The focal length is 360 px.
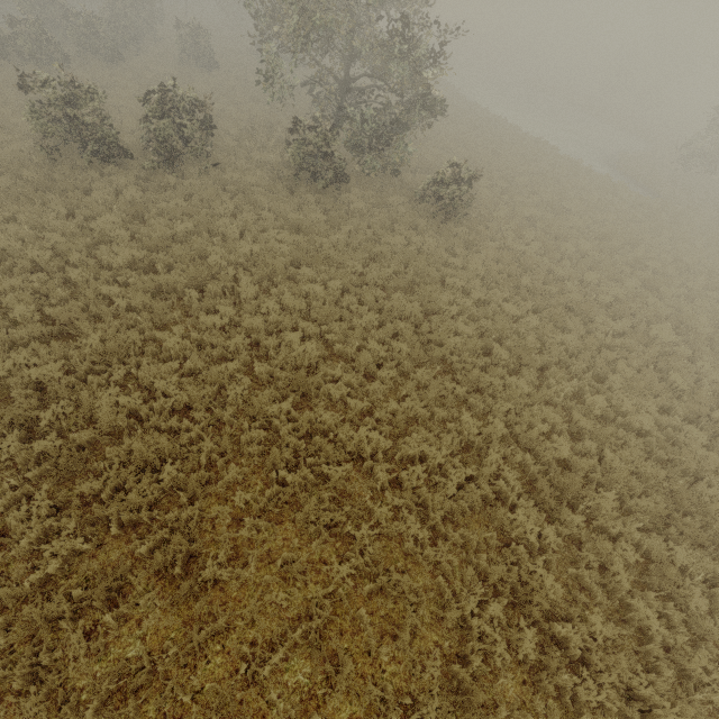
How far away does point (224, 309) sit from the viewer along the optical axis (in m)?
9.28

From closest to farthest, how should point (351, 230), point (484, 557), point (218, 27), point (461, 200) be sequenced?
point (484, 557) → point (351, 230) → point (461, 200) → point (218, 27)

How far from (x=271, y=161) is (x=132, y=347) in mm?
12761

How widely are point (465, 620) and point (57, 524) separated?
6561mm

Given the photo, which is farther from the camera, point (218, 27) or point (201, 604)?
point (218, 27)

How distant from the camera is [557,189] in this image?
2188 centimetres

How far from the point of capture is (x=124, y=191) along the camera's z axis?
12023 mm

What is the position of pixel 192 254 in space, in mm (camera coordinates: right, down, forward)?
(-5083, -3200, 10953)

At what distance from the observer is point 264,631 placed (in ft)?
17.5

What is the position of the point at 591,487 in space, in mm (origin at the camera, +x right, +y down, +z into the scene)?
(5099, 2803, 7902)

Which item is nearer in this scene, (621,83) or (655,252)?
(655,252)

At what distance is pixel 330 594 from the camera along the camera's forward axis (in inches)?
229

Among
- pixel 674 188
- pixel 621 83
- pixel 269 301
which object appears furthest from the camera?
pixel 621 83

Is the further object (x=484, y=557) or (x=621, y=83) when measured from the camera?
(x=621, y=83)

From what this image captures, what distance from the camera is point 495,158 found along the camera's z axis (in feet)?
79.5

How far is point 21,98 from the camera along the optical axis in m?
16.6

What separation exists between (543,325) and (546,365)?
4.89ft

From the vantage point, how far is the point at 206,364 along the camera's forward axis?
323 inches

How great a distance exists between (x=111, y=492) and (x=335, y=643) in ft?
14.5

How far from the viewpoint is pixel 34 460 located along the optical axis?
6.22 meters

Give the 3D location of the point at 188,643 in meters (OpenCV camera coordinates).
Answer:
(-2.43, 4.03, 5.11)
